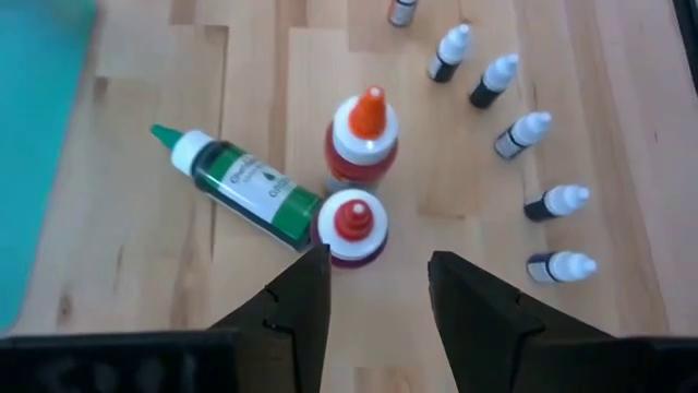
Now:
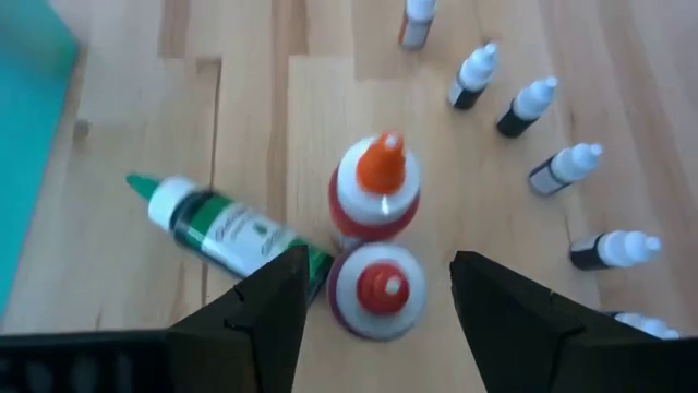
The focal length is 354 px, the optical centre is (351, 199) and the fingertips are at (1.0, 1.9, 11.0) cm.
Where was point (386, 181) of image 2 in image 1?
[372, 127]
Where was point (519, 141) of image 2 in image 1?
[489, 111]
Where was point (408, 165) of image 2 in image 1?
[388, 115]
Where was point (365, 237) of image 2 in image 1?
[354, 177]
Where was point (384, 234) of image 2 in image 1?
[368, 174]
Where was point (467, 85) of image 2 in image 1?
[445, 60]
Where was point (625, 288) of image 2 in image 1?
[567, 236]
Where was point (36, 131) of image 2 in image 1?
[62, 84]
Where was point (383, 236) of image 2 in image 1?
[367, 176]
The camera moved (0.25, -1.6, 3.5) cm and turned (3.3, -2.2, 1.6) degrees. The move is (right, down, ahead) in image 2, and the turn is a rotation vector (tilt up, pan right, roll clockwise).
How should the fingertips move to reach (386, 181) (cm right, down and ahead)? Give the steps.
Same point in image 1: (372, 127)
Lens distortion: small
Corrected for the turn = (372, 127) rotated by (-3.3, 2.2, -1.6) degrees = (384, 147)
Disparity in y = 147 - 181 = -34 px
Pixels from centre = 147 - 199 = -52 px
Depth = (focal length · move down - pixels from centre · move ahead) / disparity = (354 · (-1.6) - (-52) · 3.5) / (-34) = (-566.4 - (-182)) / (-34) = -384.4 / (-34) = 11.3 cm
Right of the camera = (x - centre x) · depth / focal length = (386 - 351) · 11.3 / 354 = 1.1 cm
Down from the camera = (y - centre y) · depth / focal length = (181 - 199) · 11.3 / 354 = -0.6 cm
Offset = (right, down, depth) - fingertips = (1.1, -0.6, 11.3) - (1.0, 1.9, 11.0) = (0.1, -2.5, 0.3) cm
Between the fingers? no
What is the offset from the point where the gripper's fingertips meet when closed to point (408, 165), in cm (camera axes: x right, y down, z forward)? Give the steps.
Same point in image 1: (388, 115)
Lens distortion: small
Corrected for the turn = (388, 115) rotated by (-3.3, 2.2, -1.6) degrees = (399, 135)
Disparity in y = 135 - 165 = -30 px
Pixels from centre = 135 - 199 = -64 px
Depth = (focal length · move down - pixels from centre · move ahead) / disparity = (354 · (-1.6) - (-64) · 3.5) / (-30) = (-566.4 - (-224)) / (-30) = -342.4 / (-30) = 11.4 cm
Right of the camera = (x - centre x) · depth / focal length = (408 - 351) · 11.4 / 354 = 1.8 cm
Down from the camera = (y - centre y) · depth / focal length = (165 - 199) · 11.4 / 354 = -1.1 cm
Offset = (right, down, depth) - fingertips = (1.8, -1.1, 11.4) - (1.0, 1.9, 11.0) = (0.8, -3.0, 0.4) cm
Between the fingers? no
